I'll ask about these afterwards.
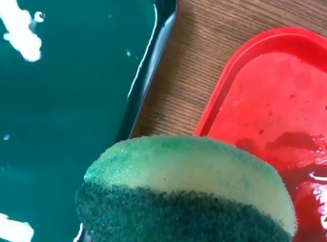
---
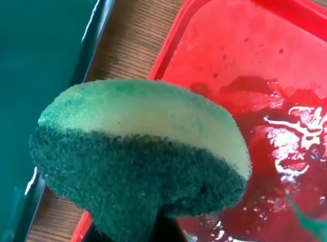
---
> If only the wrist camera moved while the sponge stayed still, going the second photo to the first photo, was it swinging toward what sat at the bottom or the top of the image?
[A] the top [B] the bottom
A
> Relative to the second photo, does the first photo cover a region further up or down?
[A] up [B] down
A
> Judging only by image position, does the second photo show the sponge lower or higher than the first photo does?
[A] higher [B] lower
A
